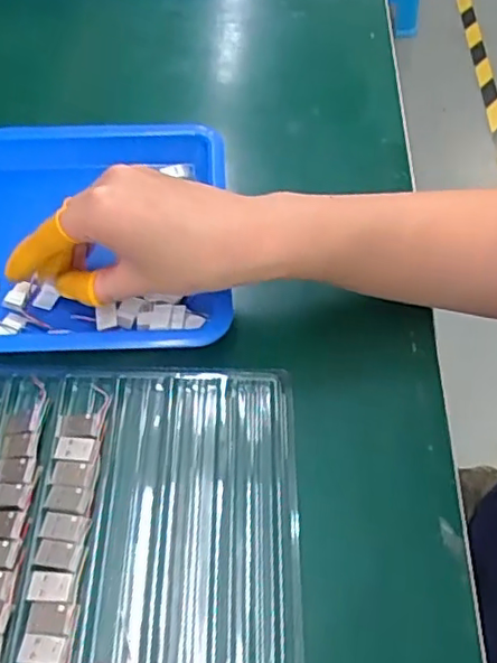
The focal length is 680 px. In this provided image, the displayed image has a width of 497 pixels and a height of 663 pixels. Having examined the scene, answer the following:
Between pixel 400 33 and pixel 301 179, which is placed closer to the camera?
pixel 301 179

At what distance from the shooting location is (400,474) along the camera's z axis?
0.352 meters

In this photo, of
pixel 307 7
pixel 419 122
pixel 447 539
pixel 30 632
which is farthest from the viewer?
pixel 419 122

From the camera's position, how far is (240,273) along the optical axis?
0.336 m

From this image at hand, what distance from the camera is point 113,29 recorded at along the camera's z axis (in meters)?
0.539

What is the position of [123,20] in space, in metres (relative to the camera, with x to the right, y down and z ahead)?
(-0.105, -0.262, 0.544)

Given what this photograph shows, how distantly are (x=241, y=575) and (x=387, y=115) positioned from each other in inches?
13.27

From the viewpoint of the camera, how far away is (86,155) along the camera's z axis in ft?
1.455

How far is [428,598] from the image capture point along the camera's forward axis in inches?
12.65

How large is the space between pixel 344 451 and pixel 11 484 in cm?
16.9

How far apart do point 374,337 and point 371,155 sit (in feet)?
0.483

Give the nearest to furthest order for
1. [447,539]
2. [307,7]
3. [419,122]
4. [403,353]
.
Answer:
[447,539]
[403,353]
[307,7]
[419,122]

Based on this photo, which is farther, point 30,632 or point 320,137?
point 320,137

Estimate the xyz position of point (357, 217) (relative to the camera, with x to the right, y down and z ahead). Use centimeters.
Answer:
(5.6, -5.8, 34.2)

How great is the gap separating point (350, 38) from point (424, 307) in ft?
0.906

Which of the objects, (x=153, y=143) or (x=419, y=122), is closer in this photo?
(x=153, y=143)

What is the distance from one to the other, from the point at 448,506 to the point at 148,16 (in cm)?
44.9

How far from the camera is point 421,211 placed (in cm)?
34.8

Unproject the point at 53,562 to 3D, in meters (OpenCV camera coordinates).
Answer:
(-0.087, 0.102, 0.311)

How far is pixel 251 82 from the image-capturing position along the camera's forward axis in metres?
0.502

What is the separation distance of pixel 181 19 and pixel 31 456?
1.301 feet

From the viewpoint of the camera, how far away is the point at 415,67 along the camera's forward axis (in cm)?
165.5

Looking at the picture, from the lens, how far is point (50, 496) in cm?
32.8
